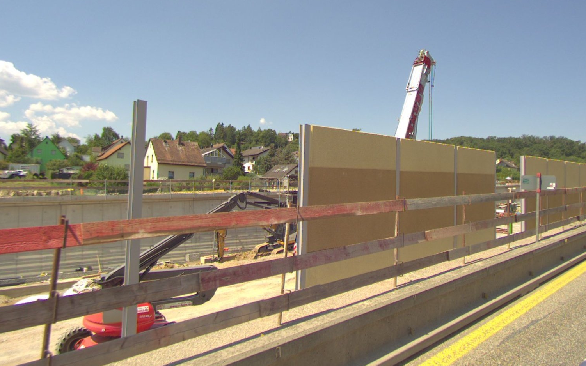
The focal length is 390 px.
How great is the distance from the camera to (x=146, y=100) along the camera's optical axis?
27.1 feet

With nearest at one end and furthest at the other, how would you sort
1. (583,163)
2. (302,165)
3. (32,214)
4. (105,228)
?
(302,165) < (32,214) < (105,228) < (583,163)

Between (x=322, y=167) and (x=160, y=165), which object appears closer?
(x=322, y=167)

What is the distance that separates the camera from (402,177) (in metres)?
15.1

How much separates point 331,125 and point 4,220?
22.8m

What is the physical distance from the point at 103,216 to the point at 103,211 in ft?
1.23

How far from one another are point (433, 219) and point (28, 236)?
2415 centimetres

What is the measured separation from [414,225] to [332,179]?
5.12m

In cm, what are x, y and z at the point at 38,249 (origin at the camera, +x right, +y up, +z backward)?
(-1630, -407, -2474)

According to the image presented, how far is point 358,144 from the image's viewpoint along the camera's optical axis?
13.3 m

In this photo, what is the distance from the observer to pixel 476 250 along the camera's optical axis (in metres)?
19.6

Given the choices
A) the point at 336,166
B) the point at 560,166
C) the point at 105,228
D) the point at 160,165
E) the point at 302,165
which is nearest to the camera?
the point at 302,165

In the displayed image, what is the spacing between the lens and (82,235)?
2658cm

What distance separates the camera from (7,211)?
24.0 m

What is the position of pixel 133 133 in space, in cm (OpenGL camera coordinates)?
(-345, 104, -828)

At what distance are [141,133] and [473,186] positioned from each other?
16640 millimetres

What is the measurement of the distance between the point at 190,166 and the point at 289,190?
191 feet

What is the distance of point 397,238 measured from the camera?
14.9 meters

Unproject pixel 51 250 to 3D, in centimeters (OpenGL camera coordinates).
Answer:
(-1575, -425, -2518)

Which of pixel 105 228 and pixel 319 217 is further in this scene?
pixel 105 228

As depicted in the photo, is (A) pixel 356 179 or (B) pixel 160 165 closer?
(A) pixel 356 179

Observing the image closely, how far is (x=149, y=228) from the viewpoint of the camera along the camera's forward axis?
2980cm

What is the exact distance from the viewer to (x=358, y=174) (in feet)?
43.4
